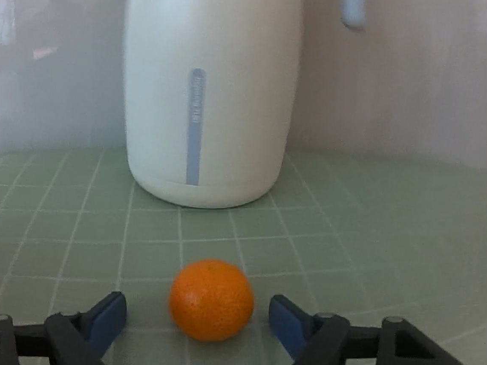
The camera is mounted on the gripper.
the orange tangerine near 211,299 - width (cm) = 4.0
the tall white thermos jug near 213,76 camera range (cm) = 18.5
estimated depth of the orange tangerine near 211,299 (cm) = 13.6
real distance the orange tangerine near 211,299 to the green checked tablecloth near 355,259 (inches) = 4.7
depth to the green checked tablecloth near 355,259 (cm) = 19.7
